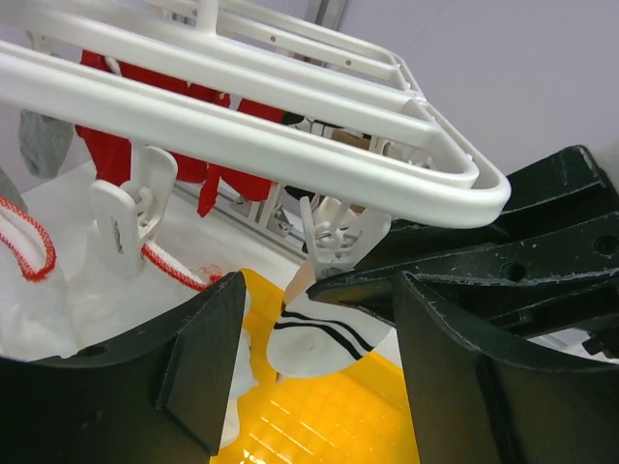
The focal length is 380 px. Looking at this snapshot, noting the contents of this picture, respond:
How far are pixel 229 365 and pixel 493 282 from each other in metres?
0.103

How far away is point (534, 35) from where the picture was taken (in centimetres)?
49.7

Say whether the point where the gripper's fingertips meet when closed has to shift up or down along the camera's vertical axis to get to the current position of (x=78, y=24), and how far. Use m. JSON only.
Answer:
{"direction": "up", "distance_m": 0.118}

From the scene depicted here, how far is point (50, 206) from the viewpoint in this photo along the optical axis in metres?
0.612

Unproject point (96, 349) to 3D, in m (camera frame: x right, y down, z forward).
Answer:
(-0.044, 0.024, 0.076)

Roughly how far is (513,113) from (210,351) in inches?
23.61

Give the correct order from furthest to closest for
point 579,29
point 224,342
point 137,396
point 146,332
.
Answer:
point 579,29 → point 224,342 → point 146,332 → point 137,396

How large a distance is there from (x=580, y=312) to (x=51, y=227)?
67.9 centimetres

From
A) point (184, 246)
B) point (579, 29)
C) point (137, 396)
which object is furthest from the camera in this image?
point (184, 246)

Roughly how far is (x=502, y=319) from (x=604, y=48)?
1.687 feet

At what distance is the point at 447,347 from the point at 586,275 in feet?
0.285

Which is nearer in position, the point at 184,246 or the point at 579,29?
the point at 579,29

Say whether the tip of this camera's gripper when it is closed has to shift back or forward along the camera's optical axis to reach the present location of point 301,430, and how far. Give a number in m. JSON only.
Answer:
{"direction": "forward", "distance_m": 0.350}

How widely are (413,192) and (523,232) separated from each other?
0.074 meters

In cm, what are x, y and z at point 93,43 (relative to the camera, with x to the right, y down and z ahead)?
(-10.7, -9.1, 18.0)

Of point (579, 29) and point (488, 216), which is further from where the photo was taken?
point (579, 29)

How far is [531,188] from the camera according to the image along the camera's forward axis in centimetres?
15.7

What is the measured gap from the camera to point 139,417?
0.214 feet

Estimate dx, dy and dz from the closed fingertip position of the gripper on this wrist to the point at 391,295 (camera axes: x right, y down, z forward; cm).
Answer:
(3.2, 0.8, 1.5)

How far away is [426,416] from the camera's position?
10.1cm

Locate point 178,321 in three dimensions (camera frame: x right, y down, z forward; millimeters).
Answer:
(-34, 22, 94)

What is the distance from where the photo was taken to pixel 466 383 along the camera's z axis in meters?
0.073

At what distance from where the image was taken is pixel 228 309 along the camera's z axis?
0.407 ft

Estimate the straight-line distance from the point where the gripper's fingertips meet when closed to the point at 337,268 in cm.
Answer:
1.7

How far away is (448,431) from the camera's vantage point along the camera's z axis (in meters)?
0.084

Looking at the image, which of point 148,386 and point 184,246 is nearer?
point 148,386

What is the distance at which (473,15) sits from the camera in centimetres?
50.9
